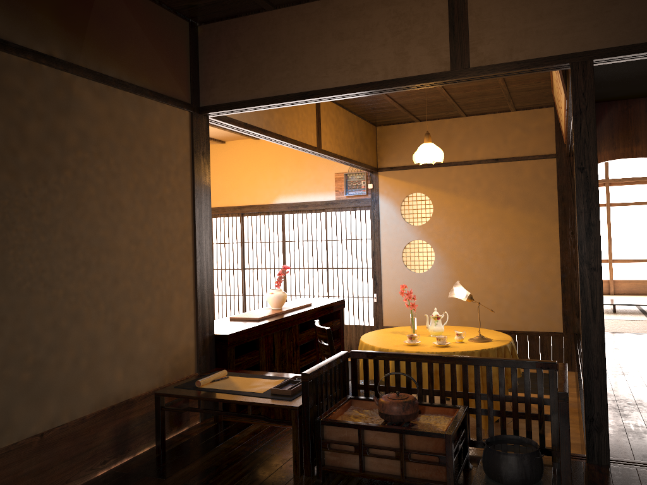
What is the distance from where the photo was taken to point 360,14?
3278mm

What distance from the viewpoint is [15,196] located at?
2452mm

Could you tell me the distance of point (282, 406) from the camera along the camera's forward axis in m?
2.76

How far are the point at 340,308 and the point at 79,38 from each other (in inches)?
142

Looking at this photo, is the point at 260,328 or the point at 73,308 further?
the point at 260,328

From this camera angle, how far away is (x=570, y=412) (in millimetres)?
4917

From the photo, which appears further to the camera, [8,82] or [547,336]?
[547,336]

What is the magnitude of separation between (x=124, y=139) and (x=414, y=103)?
3818 mm

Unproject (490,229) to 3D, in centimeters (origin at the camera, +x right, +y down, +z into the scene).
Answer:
(201, 4, 673)

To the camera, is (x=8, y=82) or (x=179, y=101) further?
(x=179, y=101)

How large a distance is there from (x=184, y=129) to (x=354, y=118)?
3.28 meters

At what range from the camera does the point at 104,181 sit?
115 inches

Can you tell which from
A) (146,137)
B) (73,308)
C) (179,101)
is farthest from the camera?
(179,101)

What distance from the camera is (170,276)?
3393mm

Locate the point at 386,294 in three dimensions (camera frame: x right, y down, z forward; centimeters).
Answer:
(82, 88, 722)

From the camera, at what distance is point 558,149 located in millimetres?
6434

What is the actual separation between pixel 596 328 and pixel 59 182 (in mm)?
2705

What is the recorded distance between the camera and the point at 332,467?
2.61 m

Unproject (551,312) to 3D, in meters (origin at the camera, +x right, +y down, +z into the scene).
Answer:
(2.63, 0.99, 6.45)

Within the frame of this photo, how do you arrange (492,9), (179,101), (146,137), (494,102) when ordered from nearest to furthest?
1. (492,9)
2. (146,137)
3. (179,101)
4. (494,102)

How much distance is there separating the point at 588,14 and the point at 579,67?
0.87 ft

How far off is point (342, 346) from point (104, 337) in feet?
10.3

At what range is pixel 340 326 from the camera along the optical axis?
5.65m
